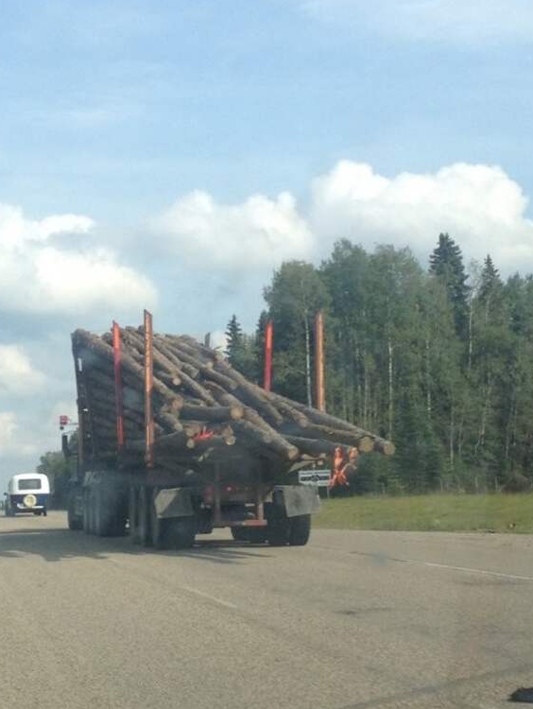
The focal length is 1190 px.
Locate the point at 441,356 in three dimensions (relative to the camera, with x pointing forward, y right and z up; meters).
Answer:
(58.95, 8.68, -0.12)

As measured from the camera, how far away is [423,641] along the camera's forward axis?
10401 millimetres

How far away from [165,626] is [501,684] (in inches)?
169

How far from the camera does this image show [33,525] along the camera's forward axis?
3994cm

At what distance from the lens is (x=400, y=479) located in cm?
4793

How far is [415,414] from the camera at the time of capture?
5493 cm

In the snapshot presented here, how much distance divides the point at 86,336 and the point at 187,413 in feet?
19.0

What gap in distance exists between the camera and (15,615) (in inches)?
516

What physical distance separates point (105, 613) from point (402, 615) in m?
3.26

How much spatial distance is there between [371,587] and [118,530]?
1337cm

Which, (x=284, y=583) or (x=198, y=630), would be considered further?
(x=284, y=583)

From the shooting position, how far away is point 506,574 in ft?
53.5

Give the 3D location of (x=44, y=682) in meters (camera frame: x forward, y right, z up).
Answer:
(9.03, -1.68, -2.48)

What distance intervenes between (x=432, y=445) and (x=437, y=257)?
80.9 ft

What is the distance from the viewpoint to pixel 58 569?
61.7 feet

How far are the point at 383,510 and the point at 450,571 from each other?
20.8 metres

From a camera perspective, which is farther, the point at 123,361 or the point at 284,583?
the point at 123,361

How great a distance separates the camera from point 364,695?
321 inches

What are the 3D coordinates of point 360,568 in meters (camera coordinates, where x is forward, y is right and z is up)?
(17.54, 1.38, -3.15)

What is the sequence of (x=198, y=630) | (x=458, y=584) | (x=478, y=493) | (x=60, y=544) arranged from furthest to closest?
(x=478, y=493) > (x=60, y=544) > (x=458, y=584) > (x=198, y=630)

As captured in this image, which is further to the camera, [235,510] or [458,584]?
[235,510]

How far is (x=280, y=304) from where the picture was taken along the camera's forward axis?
185 ft

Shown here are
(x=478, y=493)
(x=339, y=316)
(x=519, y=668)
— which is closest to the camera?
(x=519, y=668)
